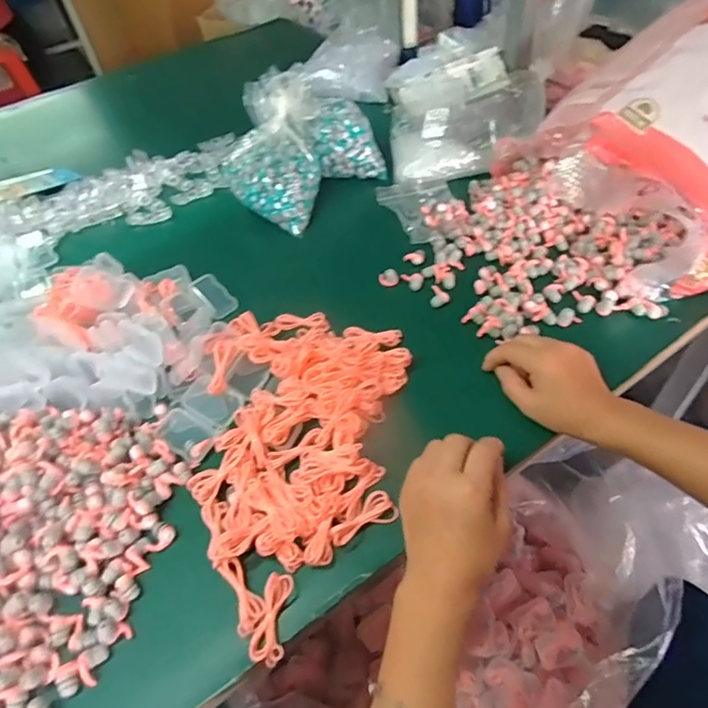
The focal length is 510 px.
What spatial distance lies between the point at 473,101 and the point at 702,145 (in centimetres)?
35.3

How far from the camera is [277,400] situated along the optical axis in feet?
1.567

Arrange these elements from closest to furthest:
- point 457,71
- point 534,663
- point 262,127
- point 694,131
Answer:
point 694,131 < point 534,663 < point 262,127 < point 457,71

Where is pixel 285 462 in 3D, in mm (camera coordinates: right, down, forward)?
(-61, 95, 450)

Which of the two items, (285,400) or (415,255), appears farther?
(415,255)

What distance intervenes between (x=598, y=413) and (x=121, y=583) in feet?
1.312

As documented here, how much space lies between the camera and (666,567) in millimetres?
804

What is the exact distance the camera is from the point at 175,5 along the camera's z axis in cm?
228.3

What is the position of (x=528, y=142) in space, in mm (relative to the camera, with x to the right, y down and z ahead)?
(218, -265, 641)

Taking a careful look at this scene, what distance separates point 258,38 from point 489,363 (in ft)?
3.893

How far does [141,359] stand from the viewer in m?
0.502

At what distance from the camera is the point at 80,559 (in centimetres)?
40.1

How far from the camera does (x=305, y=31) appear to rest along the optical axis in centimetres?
124.8

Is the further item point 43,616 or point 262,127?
point 262,127

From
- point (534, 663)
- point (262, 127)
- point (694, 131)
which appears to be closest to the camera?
point (694, 131)

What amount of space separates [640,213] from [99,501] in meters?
0.646

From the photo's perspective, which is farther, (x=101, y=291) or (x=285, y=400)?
(x=101, y=291)

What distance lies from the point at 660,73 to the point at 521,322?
0.955ft

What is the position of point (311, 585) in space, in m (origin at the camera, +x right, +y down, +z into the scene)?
(-0.032, 0.177, 0.391)

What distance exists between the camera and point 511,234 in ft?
2.078

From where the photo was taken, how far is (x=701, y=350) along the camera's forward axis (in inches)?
29.95

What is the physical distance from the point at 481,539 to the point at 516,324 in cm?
25.2

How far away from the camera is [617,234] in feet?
1.931
